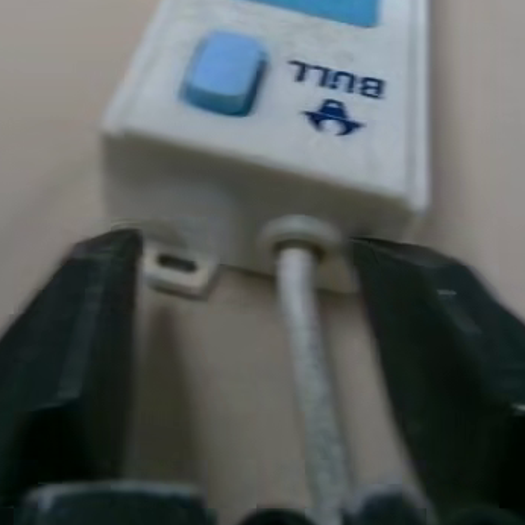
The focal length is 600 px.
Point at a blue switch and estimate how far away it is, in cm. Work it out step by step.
Location: (226, 70)
Endpoints: (192, 61), (258, 83)
Size in pixels = √((258 - 192)² + (83 - 61)²) = 70 px
Actual size ≈ 1.3 cm
Depth = focal length × actual size / size in pixels = 600 × 1.3 / 70 = 11.1 cm
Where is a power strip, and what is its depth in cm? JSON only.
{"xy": [270, 100], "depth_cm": 10.9}
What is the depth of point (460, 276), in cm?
8.1
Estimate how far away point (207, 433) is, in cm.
11.0
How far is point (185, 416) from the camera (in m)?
0.111
